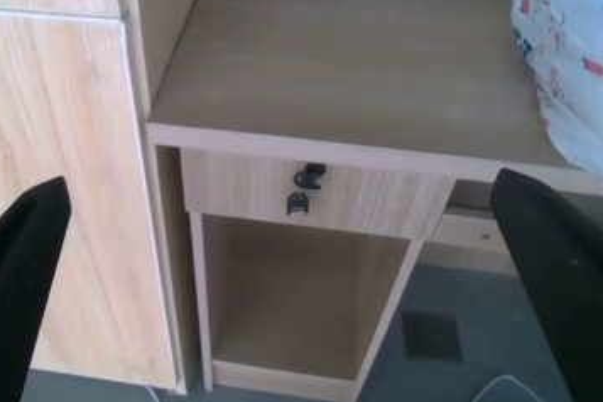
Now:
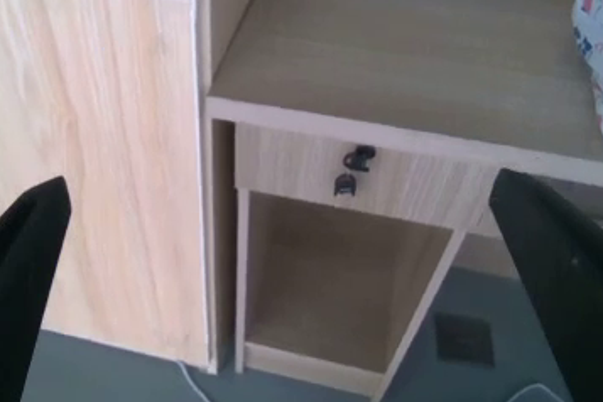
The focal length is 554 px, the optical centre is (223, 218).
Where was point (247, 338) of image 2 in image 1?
[214, 357]
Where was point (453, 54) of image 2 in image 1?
[397, 62]
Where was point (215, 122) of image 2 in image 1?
[158, 148]
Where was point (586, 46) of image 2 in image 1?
[527, 47]
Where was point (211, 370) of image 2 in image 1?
[181, 391]
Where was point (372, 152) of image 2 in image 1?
[322, 170]
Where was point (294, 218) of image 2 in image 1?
[254, 229]
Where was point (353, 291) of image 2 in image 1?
[319, 299]
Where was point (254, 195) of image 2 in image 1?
[206, 218]
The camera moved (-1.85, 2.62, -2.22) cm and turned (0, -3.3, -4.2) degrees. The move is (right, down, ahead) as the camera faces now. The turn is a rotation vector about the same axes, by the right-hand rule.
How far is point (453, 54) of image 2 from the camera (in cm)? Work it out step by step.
Same point in image 1: (397, 62)
Lens distortion: small
Corrected for the turn = (397, 62) rotated by (0, 3.3, 4.2) degrees = (444, 73)
Parallax in y = 73 - 54 = 19 px
Pixels from centre = 73 - 218 = -145 px
Depth = (focal length * move down - pixels from centre * move ahead) / parallax = (554 * 2.62 - (-145) * (-2.22)) / 19 = (1451.48 - 321.9) / 19 = 1129.58 / 19 = 59.5 cm
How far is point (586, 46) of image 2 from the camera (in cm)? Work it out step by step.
Same point in image 1: (527, 47)
Lens distortion: small
Corrected for the turn = (527, 47) rotated by (0, 3.3, 4.2) degrees = (582, 66)
Parallax in y = 66 - 46 = 20 px
Pixels from centre = 66 - 218 = -152 px
Depth = (focal length * move down - pixels from centre * move ahead) / parallax = (554 * 2.62 - (-152) * (-2.22)) / 20 = (1451.48 - 337.44) / 20 = 1114.04 / 20 = 55.7 cm
